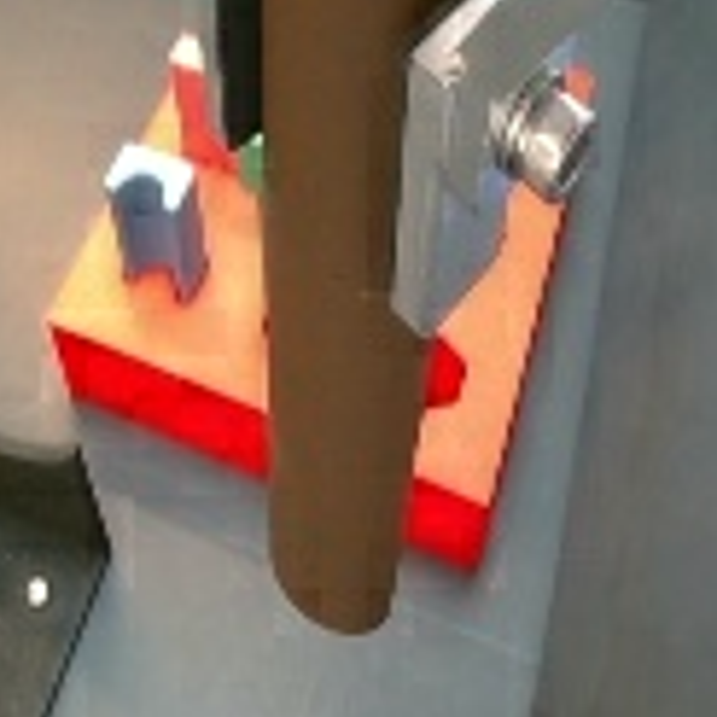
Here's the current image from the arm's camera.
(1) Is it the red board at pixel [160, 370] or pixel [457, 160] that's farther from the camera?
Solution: the red board at pixel [160, 370]
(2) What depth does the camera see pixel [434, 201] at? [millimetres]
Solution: 117 millimetres
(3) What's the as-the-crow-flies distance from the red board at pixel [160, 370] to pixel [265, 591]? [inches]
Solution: 3.8 inches
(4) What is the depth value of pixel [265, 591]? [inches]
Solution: 17.2 inches
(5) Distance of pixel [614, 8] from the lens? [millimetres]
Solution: 640 millimetres
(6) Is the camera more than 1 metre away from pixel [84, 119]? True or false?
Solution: false
